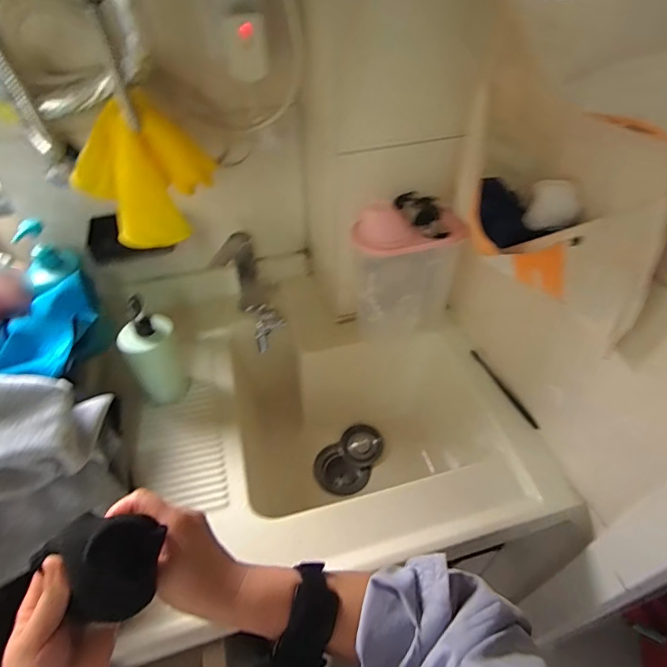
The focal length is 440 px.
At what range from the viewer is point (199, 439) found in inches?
26.42

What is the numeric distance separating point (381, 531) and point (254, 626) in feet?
0.865

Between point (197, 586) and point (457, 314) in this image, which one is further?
point (457, 314)

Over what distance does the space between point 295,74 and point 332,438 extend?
630 mm

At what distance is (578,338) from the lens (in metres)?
0.568

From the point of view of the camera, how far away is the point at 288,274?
3.032 ft

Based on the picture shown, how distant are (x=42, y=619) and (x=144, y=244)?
0.450 meters

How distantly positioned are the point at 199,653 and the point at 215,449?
0.250m

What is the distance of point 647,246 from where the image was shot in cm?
36.1

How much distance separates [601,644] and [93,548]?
4.869ft

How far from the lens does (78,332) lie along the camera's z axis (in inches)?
24.32

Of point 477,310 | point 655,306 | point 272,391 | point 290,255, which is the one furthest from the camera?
point 290,255

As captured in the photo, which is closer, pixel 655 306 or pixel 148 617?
pixel 655 306

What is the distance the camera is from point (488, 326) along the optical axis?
2.407 feet

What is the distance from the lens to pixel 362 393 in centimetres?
87.7

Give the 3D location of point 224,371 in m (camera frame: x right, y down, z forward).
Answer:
(-0.193, 0.067, 0.787)

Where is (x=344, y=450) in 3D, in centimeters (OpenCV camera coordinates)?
(2.1, 23.3, 88.7)

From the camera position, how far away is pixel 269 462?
81.3 cm

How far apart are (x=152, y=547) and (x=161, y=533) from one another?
1.1 cm

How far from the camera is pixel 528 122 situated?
461 millimetres

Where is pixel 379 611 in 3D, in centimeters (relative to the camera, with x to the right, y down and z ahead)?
(3.6, 21.7, 34.5)

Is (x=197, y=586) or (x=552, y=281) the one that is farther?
(x=552, y=281)

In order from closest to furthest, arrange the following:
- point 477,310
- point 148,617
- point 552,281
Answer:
point 552,281 → point 148,617 → point 477,310
